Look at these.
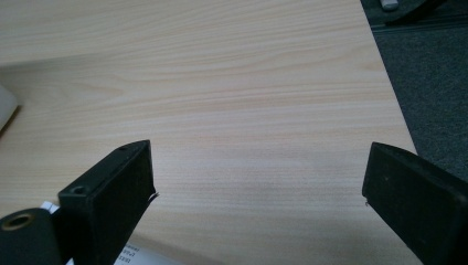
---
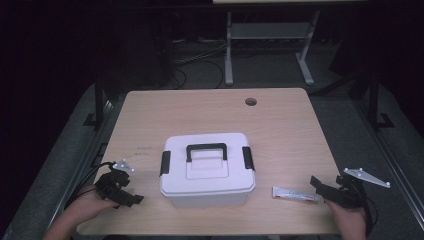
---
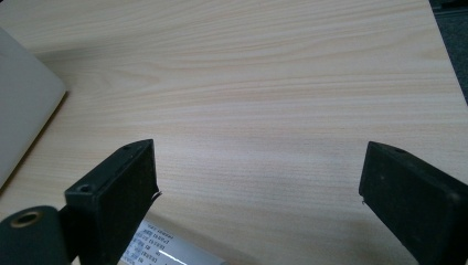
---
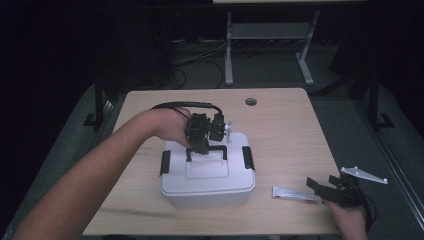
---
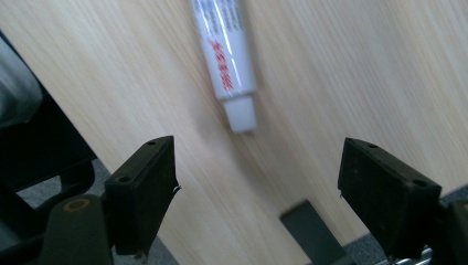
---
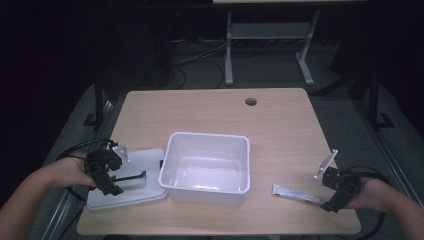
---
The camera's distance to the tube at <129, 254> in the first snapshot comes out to 13.2 cm.
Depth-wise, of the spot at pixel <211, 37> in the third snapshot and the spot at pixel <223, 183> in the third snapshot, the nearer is the spot at pixel <223, 183> in the third snapshot.
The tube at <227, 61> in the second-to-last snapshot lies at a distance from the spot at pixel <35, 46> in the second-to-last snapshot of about 10.6 cm.
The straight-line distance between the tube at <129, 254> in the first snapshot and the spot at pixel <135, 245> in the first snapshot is 0.5 cm.
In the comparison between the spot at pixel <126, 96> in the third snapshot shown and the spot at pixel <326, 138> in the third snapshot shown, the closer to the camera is the spot at pixel <326, 138> in the third snapshot shown.
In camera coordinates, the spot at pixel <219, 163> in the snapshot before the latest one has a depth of 14.3 cm.
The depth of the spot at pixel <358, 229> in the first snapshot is 11.7 cm.
